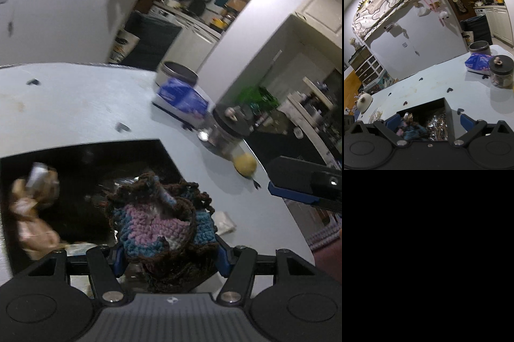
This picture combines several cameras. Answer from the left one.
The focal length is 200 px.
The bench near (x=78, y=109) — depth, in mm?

331 millimeters

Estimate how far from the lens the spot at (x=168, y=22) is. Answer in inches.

41.4 inches

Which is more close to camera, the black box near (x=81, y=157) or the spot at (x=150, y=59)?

The black box near (x=81, y=157)

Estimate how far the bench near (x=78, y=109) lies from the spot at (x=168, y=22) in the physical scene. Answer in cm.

113.9 centimeters

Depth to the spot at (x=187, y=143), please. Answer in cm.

41.8 centimeters

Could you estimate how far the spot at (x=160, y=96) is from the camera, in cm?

42.9 centimeters

